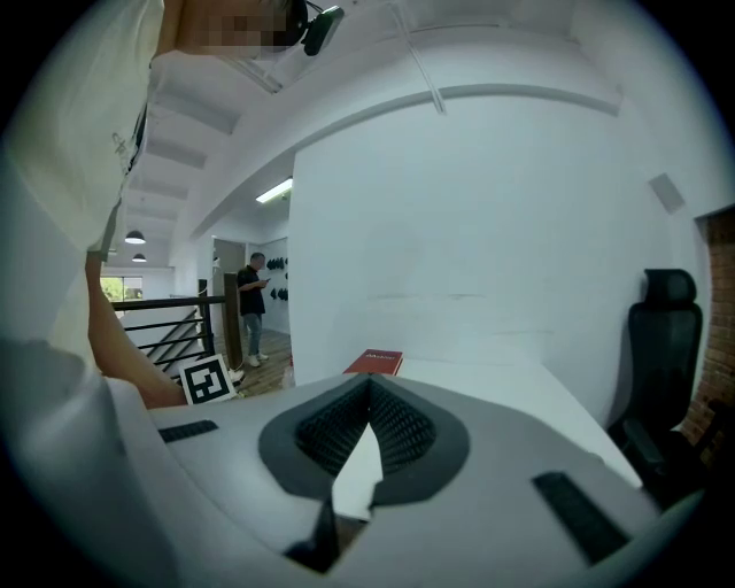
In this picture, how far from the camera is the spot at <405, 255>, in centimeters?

73.9cm

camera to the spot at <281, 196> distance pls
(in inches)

133.4in

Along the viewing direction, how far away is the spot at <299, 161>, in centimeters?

102.5cm

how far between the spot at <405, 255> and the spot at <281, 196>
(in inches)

154.8in

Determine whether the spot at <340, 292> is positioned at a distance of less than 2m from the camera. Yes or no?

yes

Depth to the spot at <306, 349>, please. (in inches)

39.8in

